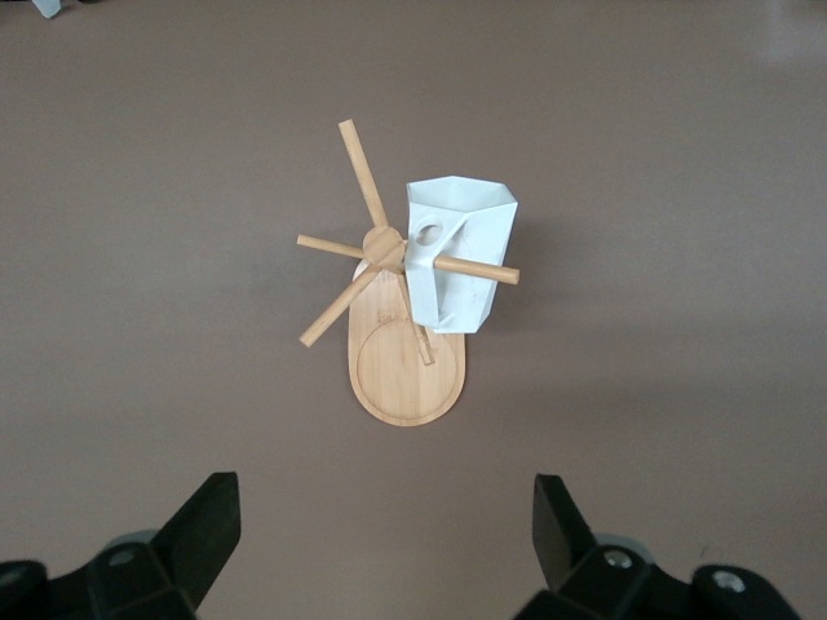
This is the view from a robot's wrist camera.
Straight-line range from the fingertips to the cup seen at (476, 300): 19.8 centimeters.
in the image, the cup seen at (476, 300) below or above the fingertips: Above.
